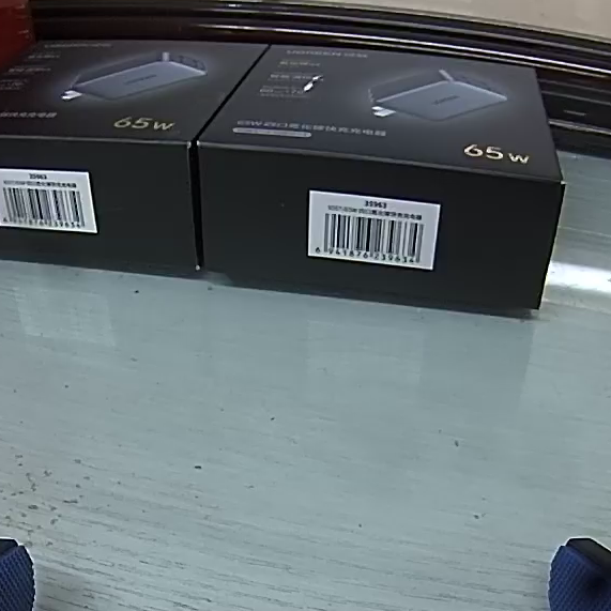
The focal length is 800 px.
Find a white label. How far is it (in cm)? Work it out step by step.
Position in the image: (344, 226)
Edges: (308, 223), (436, 237)
Size in the image = √((436 - 308)² + (237 - 223)²) = 129 px
Physical size ≈ 3.6 cm
Distance from the camera = focal length · physical size / size in the image = 800 · 3.6 / 129 = 22.3 cm
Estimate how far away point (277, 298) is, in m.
0.241
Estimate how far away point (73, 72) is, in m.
0.270
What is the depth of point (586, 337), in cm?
22.7
